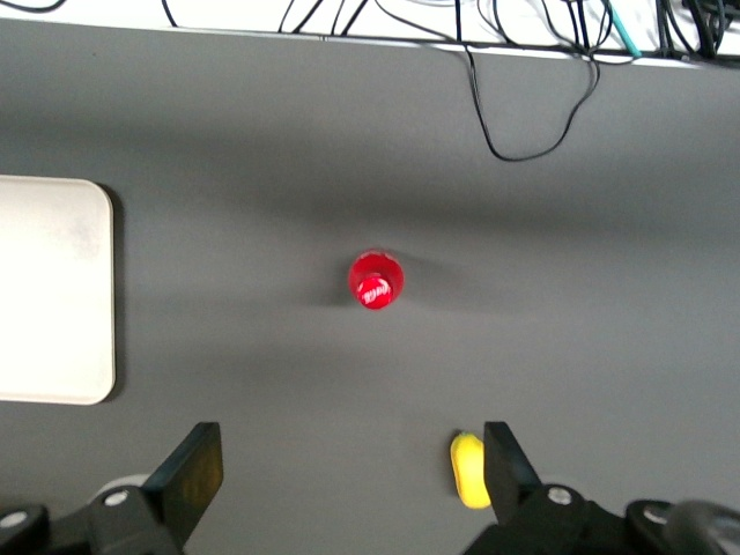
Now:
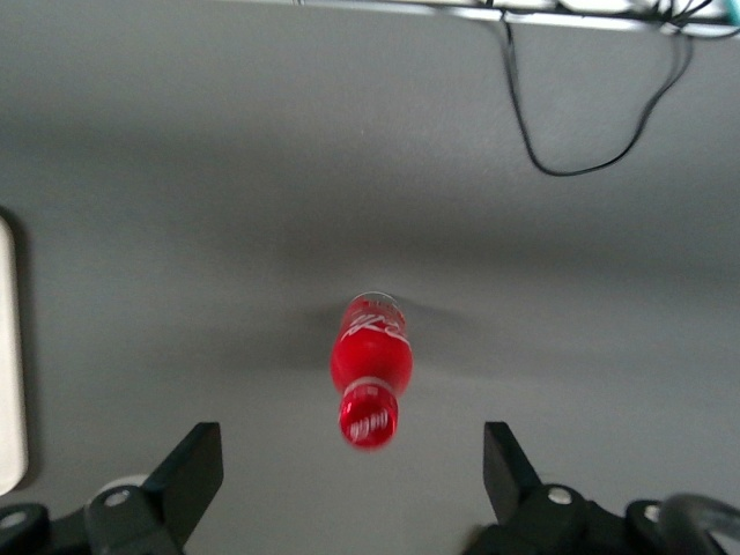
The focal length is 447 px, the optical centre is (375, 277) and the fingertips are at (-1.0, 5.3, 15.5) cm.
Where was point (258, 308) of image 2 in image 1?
[292, 260]
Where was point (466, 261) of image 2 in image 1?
[445, 225]
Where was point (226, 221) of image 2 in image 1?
[268, 195]
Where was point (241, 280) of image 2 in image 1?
[279, 239]
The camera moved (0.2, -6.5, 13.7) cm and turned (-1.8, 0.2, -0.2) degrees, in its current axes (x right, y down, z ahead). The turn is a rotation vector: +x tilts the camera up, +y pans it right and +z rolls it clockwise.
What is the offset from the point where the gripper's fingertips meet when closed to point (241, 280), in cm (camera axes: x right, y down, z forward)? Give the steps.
In image 1: (279, 239)
Lens distortion: small
Corrected for the turn = (279, 239) rotated by (1.8, -0.2, 0.2) degrees = (277, 224)
Shift in y = 224 - 280 = -56 px
Pixels from centre = 224 - 277 = -53 px
Depth = (focal length * move down - pixels from centre * move ahead) / shift = (447 * (-6.5) - (-53) * 13.7) / (-56) = (-2905.5 - (-726.1)) / (-56) = -2179.4 / (-56) = 38.9 cm
Right of the camera = (x - centre x) * depth / focal length = (241 - 375) * 38.9 / 447 = -11.7 cm
Down from the camera = (y - centre y) * depth / focal length = (280 - 277) * 38.9 / 447 = 0.3 cm
From the fingertips = (right, down, depth) - fingertips = (-11.7, 0.3, 38.9) - (-1.0, 5.3, 15.5) = (-10.7, -5.0, 23.4) cm
Between the fingers? no
